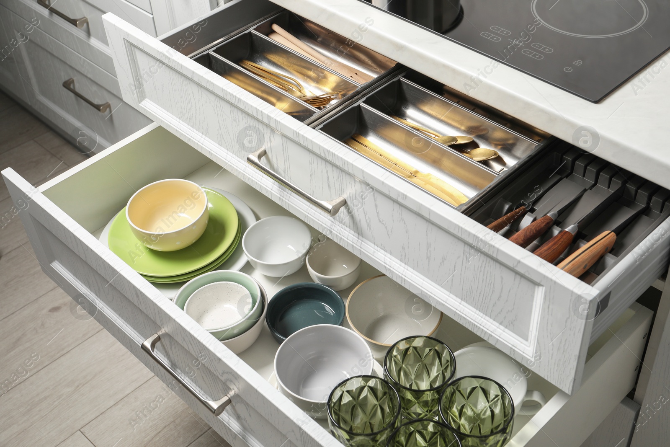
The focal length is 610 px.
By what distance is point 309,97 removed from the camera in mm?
1021

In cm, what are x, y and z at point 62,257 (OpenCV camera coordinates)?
(-48, 6, 108)

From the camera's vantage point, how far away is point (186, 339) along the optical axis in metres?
0.83

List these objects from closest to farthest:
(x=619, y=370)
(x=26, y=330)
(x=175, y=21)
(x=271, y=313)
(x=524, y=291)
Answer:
(x=524, y=291)
(x=619, y=370)
(x=271, y=313)
(x=175, y=21)
(x=26, y=330)

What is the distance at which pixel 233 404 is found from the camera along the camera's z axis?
841mm

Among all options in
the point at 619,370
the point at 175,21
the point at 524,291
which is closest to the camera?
the point at 524,291

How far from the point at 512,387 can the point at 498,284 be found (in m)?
0.26

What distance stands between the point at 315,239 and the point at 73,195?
46cm

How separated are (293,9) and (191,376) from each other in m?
0.60

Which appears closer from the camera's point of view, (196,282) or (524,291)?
(524,291)

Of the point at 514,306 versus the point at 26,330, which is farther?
the point at 26,330

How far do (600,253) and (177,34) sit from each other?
2.45 feet

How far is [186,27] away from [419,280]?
0.59 m

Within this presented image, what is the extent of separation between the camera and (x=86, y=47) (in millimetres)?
1674

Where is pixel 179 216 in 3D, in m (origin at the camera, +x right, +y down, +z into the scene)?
(-0.30, -0.01, 1.18)

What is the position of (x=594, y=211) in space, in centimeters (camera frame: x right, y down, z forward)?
(34, -2, 79)

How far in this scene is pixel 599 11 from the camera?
930 millimetres

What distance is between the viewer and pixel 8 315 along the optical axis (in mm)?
1668

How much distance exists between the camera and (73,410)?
1.47 metres

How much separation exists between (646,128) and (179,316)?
627 mm

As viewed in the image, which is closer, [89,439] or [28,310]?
[89,439]

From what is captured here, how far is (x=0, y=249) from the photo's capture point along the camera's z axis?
6.05 ft

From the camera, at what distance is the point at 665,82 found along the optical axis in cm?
77
